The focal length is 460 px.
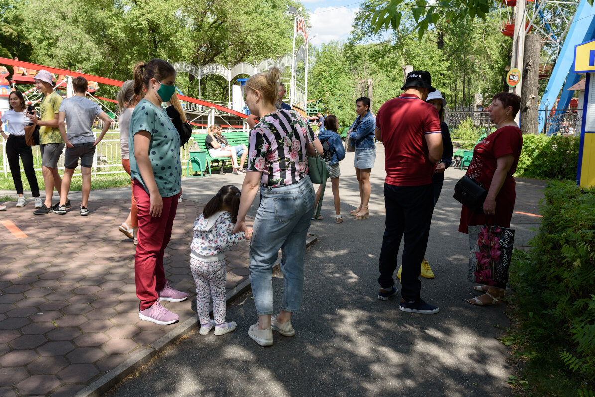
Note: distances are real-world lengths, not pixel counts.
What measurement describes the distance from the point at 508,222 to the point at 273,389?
2.70 m

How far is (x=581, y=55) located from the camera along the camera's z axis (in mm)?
9336

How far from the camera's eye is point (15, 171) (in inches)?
286

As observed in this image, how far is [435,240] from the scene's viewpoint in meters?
6.45

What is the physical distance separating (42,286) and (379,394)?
3.23 m

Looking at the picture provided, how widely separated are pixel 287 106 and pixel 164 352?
3676mm

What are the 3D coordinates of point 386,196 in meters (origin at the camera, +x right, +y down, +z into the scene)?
(0.80, -0.02, 4.14)

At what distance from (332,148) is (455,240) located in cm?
225

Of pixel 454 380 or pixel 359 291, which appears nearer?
pixel 454 380

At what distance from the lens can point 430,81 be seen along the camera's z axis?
13.2ft

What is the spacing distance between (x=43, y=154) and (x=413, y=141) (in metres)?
5.72

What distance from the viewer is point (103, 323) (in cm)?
364

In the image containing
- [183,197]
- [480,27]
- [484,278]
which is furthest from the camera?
[480,27]

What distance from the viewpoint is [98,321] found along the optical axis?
144 inches

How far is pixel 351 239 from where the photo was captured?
21.0 feet

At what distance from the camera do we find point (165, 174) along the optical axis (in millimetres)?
3605

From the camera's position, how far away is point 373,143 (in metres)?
7.50

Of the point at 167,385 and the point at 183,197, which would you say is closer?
the point at 167,385

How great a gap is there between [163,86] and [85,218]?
4.08 metres

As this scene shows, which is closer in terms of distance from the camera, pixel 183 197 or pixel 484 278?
pixel 484 278

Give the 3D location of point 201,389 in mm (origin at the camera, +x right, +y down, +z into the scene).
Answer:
(-604, 1207, 2916)

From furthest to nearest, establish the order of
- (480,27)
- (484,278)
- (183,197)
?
(480,27)
(183,197)
(484,278)

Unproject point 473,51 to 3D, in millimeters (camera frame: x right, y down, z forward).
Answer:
(16972, -14143, 44469)
